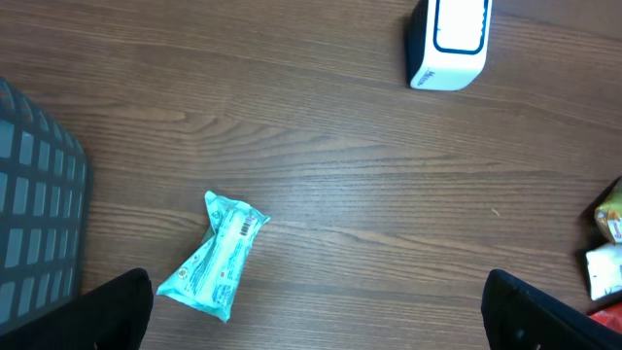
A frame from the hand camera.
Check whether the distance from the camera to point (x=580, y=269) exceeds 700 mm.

No.

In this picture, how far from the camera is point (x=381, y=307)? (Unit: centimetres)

About 39.6 cm.

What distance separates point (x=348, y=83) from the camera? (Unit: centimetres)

About 44.4 cm.

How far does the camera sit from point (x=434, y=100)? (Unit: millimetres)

About 463 mm.

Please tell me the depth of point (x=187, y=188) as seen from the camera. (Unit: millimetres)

About 383 mm.

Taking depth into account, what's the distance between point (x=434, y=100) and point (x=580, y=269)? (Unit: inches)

About 12.8 in.

